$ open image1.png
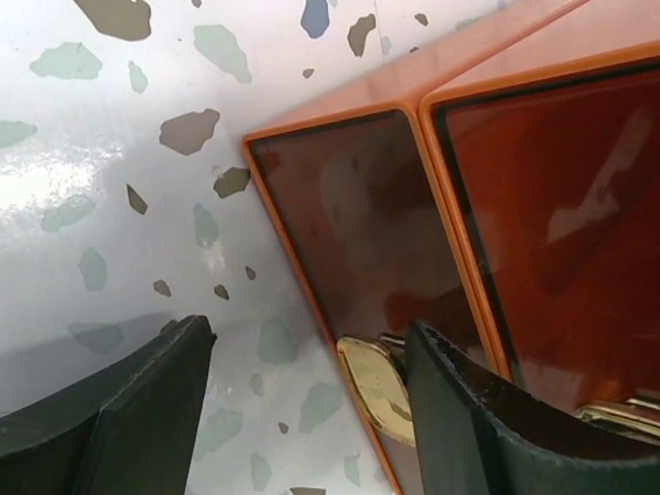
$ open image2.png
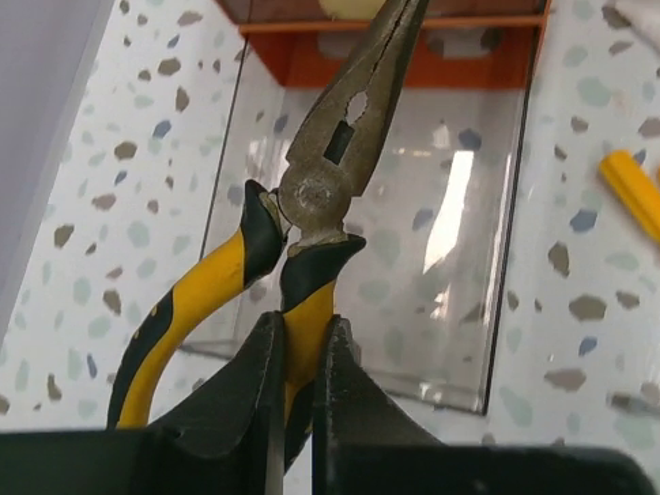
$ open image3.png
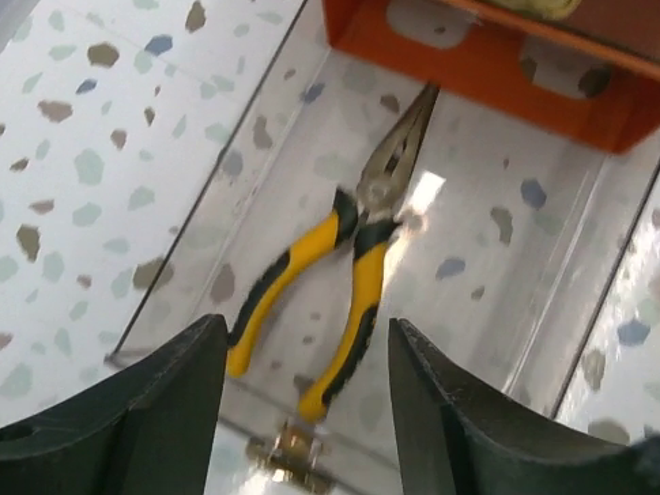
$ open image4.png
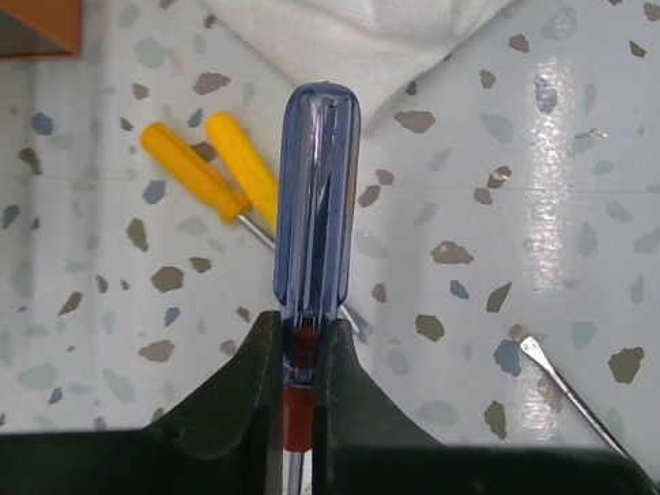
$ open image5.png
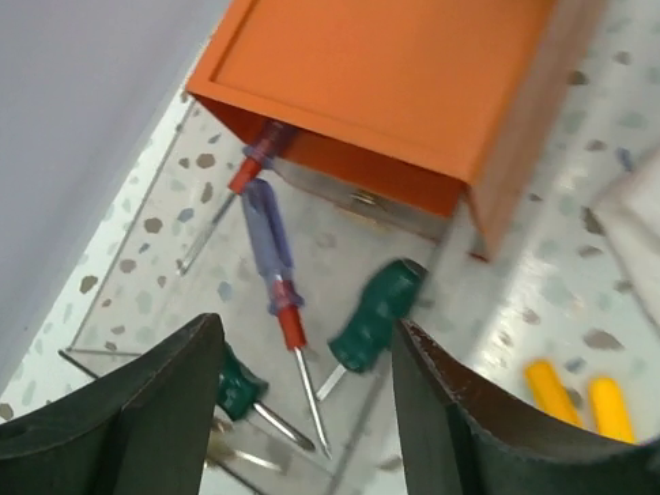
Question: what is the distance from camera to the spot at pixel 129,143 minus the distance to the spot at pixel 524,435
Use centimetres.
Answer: 42 centimetres

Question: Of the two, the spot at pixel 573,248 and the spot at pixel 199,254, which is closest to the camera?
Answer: The spot at pixel 573,248

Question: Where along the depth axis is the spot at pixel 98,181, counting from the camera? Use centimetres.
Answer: 49 centimetres

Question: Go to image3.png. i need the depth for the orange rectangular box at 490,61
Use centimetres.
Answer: 28 centimetres

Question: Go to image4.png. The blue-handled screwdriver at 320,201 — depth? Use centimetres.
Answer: 13 centimetres

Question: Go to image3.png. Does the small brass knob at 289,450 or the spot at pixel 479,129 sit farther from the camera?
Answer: The spot at pixel 479,129

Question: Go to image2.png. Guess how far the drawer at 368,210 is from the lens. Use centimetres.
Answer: 33 centimetres

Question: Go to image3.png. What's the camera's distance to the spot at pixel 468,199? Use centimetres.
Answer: 27 centimetres

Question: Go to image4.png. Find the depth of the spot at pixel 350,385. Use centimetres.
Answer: 9 centimetres

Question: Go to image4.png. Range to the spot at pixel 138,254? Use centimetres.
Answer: 30 centimetres

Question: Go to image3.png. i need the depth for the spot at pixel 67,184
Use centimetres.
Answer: 28 centimetres

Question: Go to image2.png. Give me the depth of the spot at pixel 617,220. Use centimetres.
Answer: 30 centimetres

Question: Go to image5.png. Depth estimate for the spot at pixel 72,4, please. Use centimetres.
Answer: 41 centimetres

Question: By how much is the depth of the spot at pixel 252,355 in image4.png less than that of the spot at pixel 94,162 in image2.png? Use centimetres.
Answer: 29 centimetres

